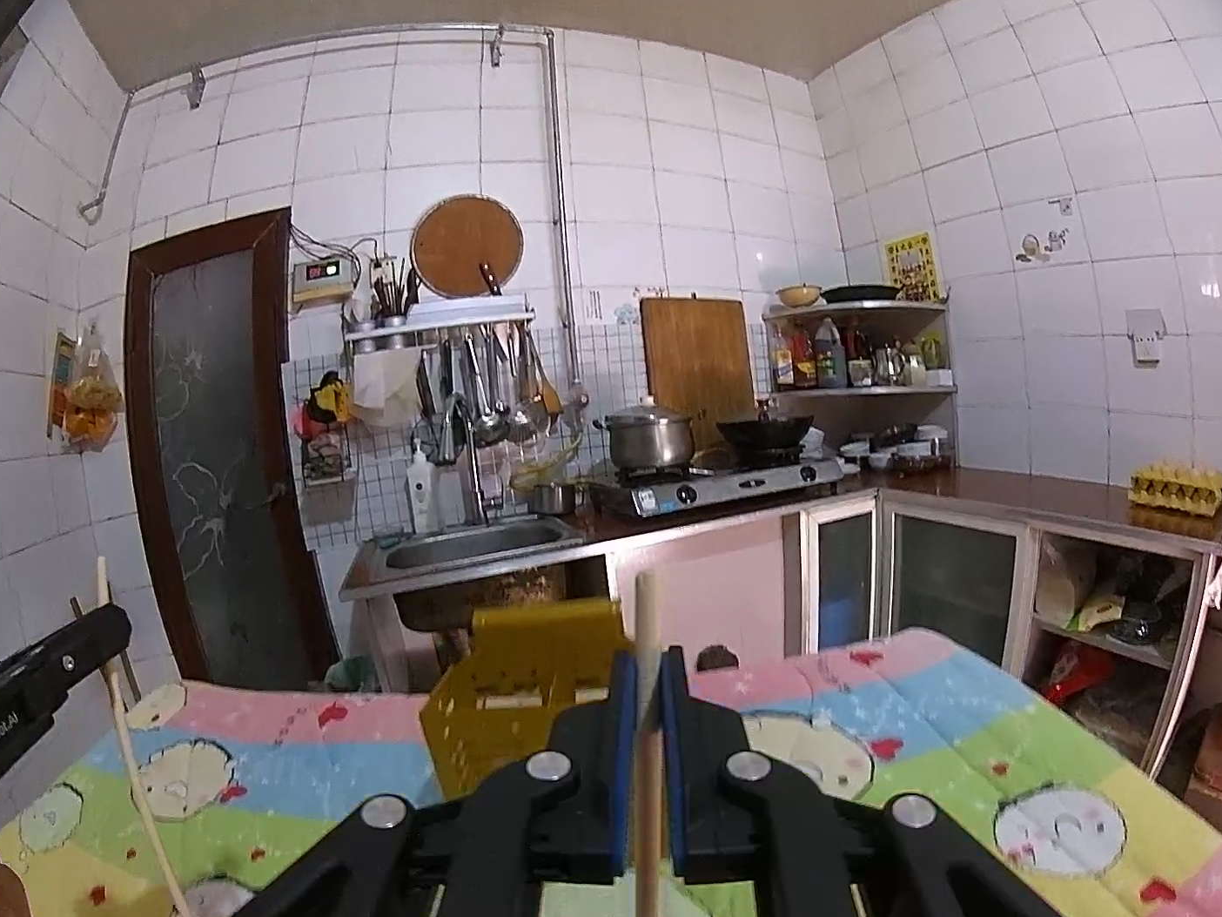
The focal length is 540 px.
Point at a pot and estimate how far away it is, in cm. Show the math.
Pixel: (649, 435)
Edge pixels: (609, 456), (689, 419)
Span in the image = sqrt((689 - 609)^2 + (456 - 419)^2) = 88 px
Actual span: about 24.7 cm
Depth = focal length * actual span / span in the image = 540 * 24.7 / 88 = 151.6 cm
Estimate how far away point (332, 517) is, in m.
1.481
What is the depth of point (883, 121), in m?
1.680
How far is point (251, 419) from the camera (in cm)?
133.5
